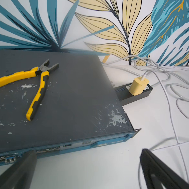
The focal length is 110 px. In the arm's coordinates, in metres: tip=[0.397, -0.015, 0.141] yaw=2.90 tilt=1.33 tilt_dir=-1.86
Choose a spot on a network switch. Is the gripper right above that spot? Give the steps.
Network switch: at (50, 96)
Going straight down, the gripper lands at: (74, 186)
Gap right in the picture ≈ -0.070 m
Gap up in the picture ≈ 0.139 m
Picture right, in the arm's axes = (cos(yaw), sin(yaw)) = (cos(2.90), sin(2.90)) = (-0.971, 0.239)
Picture up, in the arm's axes = (-sin(yaw), cos(yaw)) = (-0.239, -0.971)
Move = gap right · picture right + gap up · picture up = -0.070 · (-0.971, 0.239) + 0.139 · (-0.239, -0.971) = (0.035, -0.152) m
New position = tip + move = (0.397, -0.015) + (0.035, -0.152) = (0.432, -0.167) m
Distance to move = √(0.035² + (-0.152)²) = 0.156 m
Lined up (within 0.02 m)? 0.156 ≥ 0.02, so no
